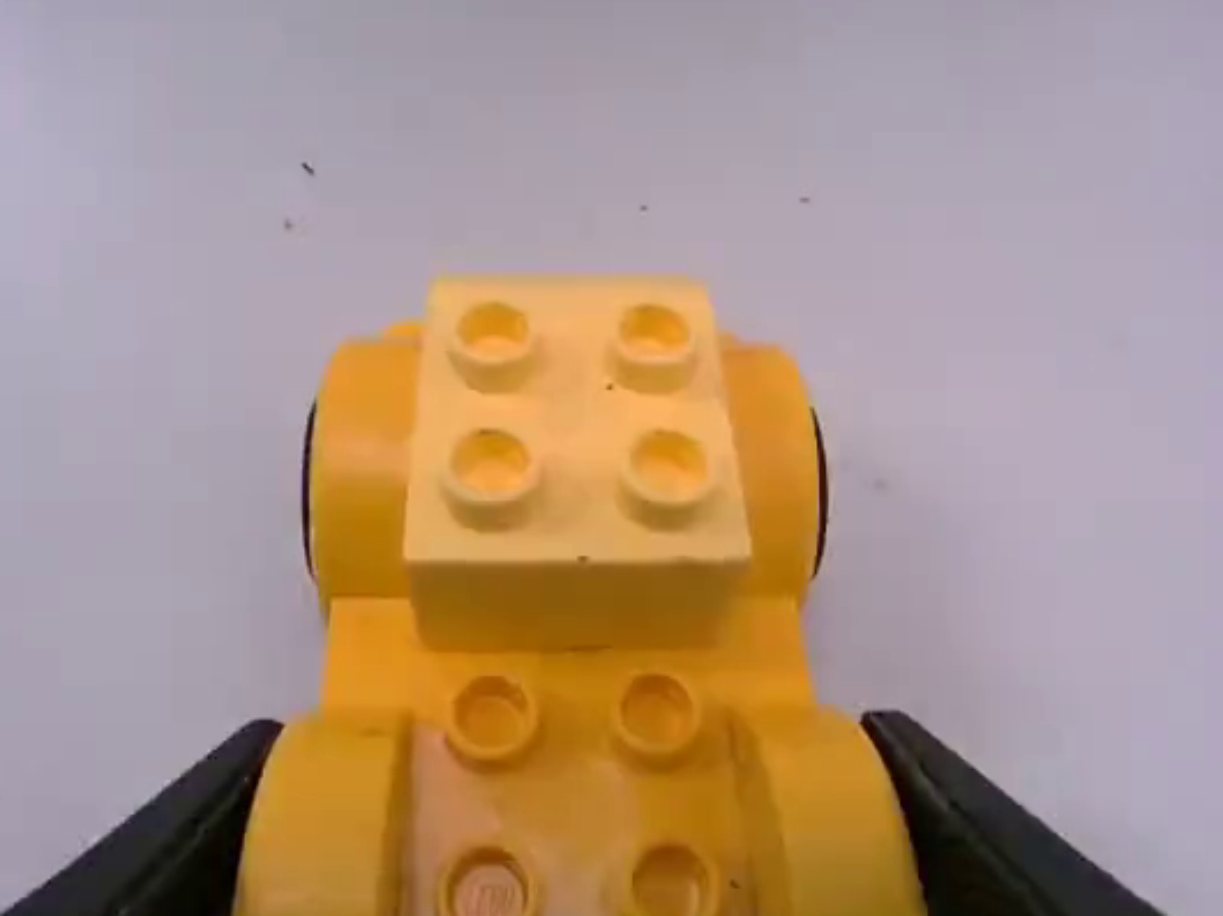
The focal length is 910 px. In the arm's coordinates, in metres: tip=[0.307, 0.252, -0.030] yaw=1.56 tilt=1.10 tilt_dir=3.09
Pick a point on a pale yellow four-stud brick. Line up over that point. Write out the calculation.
Pale yellow four-stud brick: at (573, 416)
Where the gripper would land: (586, 769)
Gap right in the picture ~ -0.002 m
Gap up in the picture ~ 0.026 m
Picture right, in the arm's axes = (cos(yaw), sin(yaw)) = (cos(1.56), sin(1.56)) = (0.011, 1.000)
Picture up, in the arm's axes = (-sin(yaw), cos(yaw)) = (-1.000, 0.011)
Move = gap right * picture right + gap up * picture up = -0.002 * (0.011, 1.000) + 0.026 * (-1.000, 0.011) = (-0.026, -0.002) m
Target = tip + move = (0.307, 0.252) + (-0.026, -0.002) = (0.281, 0.250) m
Distance to move = sqrt((-0.026)**2 + (-0.002)**2) = 0.026 m
Lined up to begin with (within 0.02 m)? 0.026 >= 0.02, so no
